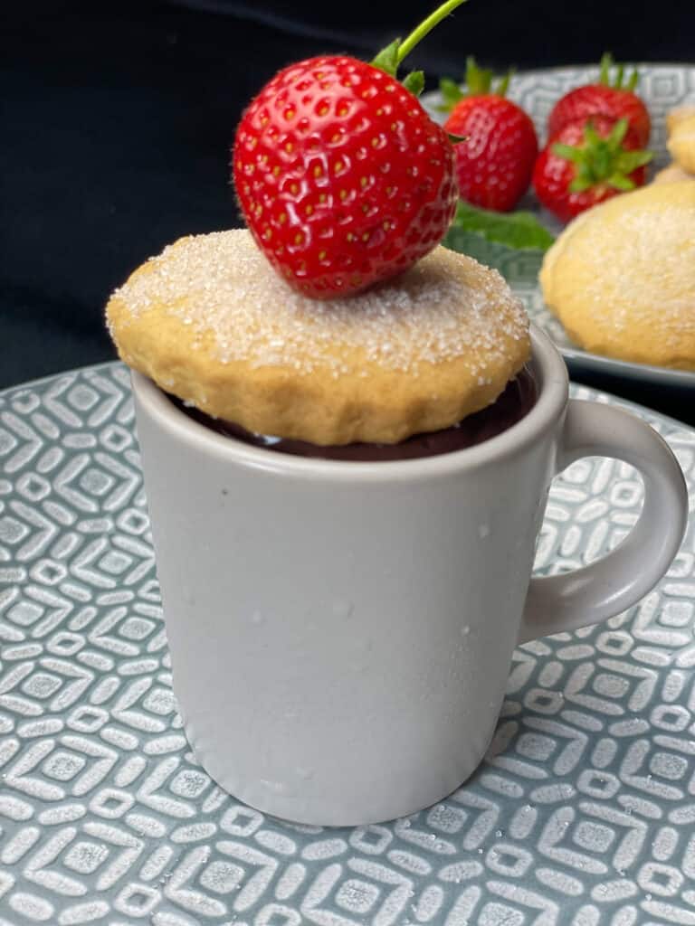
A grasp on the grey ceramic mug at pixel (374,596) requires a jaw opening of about 79 millimetres.
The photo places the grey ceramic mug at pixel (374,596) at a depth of 257 millimetres.
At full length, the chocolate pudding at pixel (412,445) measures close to 47 millimetres.
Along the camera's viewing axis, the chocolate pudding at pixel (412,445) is 250 millimetres out.
